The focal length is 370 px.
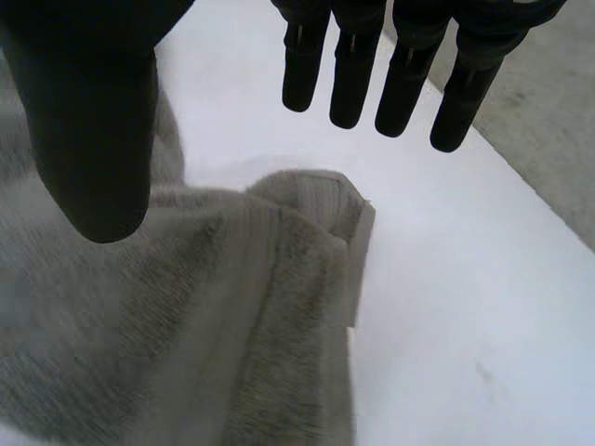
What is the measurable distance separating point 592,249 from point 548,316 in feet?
0.74

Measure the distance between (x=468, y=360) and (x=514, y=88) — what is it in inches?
17.81

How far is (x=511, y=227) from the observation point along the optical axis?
452 millimetres

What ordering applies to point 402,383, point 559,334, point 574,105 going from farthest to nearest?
point 574,105 > point 559,334 > point 402,383

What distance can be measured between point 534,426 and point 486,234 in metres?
0.20

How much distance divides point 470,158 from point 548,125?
13.5 cm

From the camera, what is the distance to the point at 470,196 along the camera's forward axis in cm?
45.3

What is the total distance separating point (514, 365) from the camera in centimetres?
31.1

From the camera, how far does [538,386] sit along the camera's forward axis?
30.9 centimetres

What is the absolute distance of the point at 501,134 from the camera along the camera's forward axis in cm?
58.7

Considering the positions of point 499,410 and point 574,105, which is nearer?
point 499,410

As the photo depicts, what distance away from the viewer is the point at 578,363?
350mm

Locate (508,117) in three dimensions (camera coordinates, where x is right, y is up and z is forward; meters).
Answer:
(0.337, 0.161, 0.572)

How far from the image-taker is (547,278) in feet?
1.36

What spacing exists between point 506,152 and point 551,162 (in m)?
0.07

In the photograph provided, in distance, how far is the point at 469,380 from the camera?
0.28 metres

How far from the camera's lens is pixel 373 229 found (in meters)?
0.34

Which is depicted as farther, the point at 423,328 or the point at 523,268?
the point at 523,268

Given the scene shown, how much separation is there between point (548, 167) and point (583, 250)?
133 millimetres

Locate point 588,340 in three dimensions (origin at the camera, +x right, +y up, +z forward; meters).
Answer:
(0.307, -0.126, 0.379)

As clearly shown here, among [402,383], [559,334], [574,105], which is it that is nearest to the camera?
[402,383]

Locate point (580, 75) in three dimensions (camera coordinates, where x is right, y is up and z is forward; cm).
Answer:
(39.2, 19.8, 49.7)
